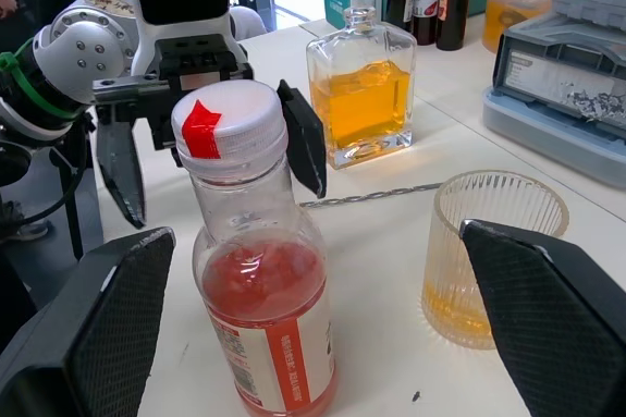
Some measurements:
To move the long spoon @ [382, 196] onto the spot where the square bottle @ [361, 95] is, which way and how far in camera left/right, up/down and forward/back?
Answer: 2 cm to the left, then 9 cm up, then 0 cm back.
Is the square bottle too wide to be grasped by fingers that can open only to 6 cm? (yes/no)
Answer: Yes.
